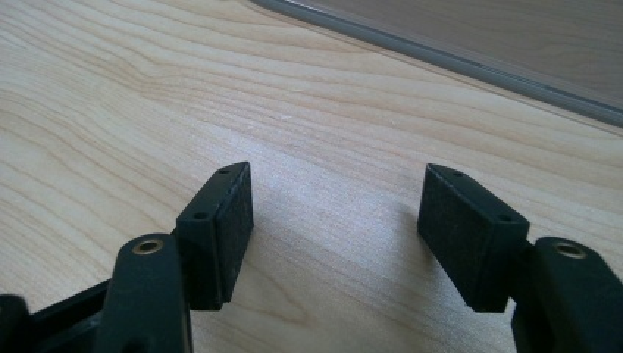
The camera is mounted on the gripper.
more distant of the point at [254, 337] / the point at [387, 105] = the point at [387, 105]
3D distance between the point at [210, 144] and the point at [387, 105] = 7cm
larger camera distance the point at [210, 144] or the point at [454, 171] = the point at [210, 144]
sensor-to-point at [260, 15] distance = 16cm
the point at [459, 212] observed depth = 7cm
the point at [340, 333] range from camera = 9cm
